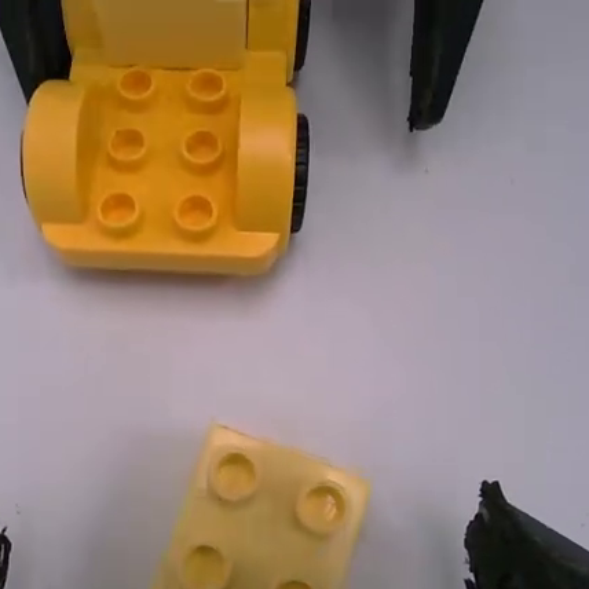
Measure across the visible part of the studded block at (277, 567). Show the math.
Real size ~ 3.2 cm
Edges: (169, 540), (345, 584)
Size in pixels = sqrt((345 - 169)**2 + (584 - 540)**2) = 181 px
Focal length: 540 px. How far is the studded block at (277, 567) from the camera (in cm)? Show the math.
Distance from the camera = focal length * real size / size in pixels = 540 * 3.2 / 181 = 9.5 cm
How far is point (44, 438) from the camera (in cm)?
12.0
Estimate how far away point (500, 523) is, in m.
0.09
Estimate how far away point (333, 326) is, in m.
0.13
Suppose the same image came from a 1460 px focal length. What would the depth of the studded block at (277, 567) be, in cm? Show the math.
Distance from the camera = focal length * real size / size in pixels = 1460 * 3.2 / 181 = 25.8 cm
